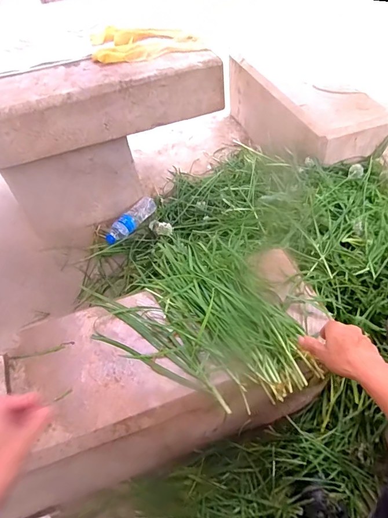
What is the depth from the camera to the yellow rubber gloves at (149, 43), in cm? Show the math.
Edges: (92, 44), (206, 45)
True span across the view: about 28.3 cm
Apparent span = sqrt((206 - 92)^2 + (45 - 44)^2) = 114 px
Focal length: about 350 px
Depth = focal length * true span / apparent span = 350 * 28.3 / 114 = 86.9 cm
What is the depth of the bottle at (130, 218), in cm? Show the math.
Edges: (106, 242), (153, 200)
True span across the view: about 22.2 cm
Apparent span = sqrt((153 - 106)^2 + (242 - 200)^2) = 63 px
Depth = focal length * true span / apparent span = 350 * 22.2 / 63 = 123.3 cm
